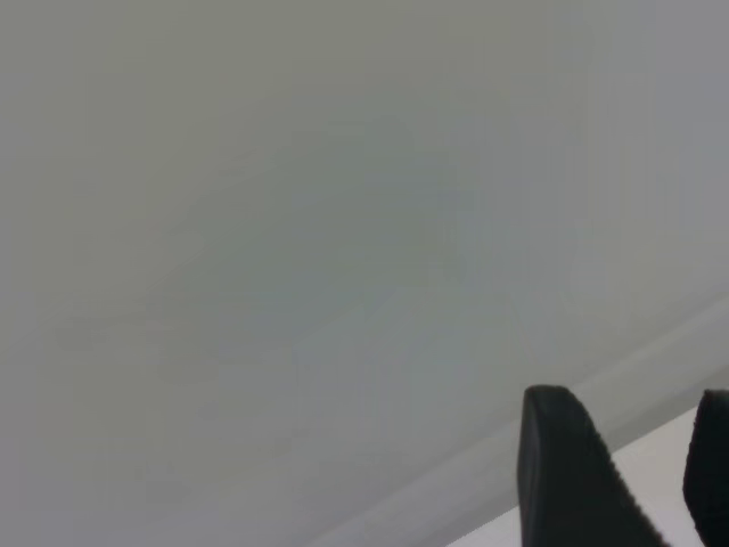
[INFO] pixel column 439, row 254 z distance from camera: 590 mm
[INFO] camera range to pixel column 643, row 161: 596 mm
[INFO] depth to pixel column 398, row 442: 674 mm
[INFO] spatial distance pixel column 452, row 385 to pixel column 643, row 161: 261 mm
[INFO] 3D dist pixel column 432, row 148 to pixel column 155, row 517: 408 mm
